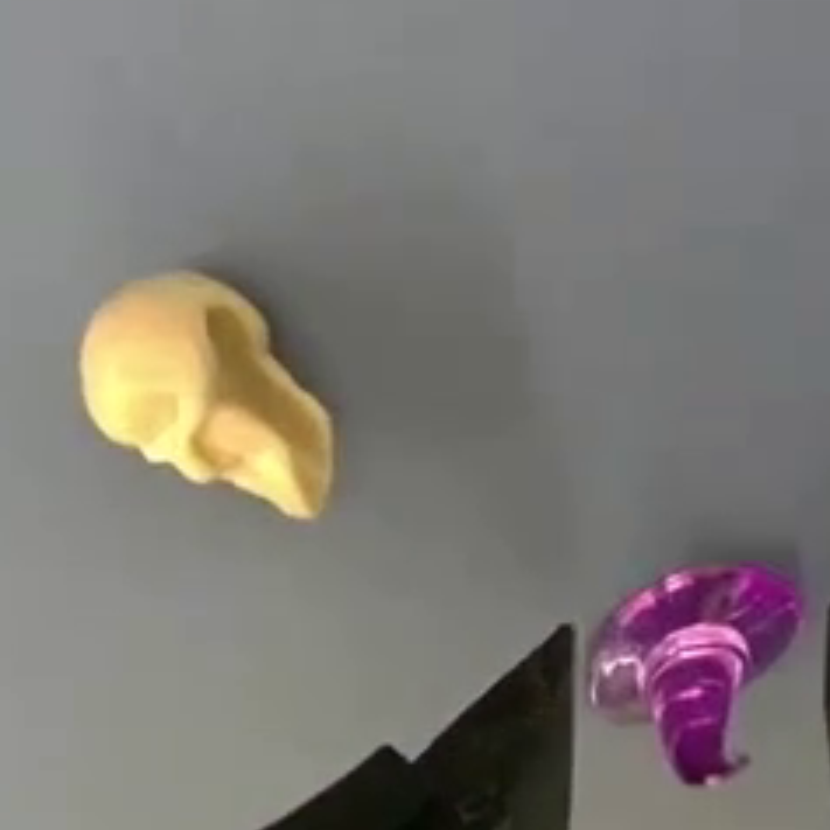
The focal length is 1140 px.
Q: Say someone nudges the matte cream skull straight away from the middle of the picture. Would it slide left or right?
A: left
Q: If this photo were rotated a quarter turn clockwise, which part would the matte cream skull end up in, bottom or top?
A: top
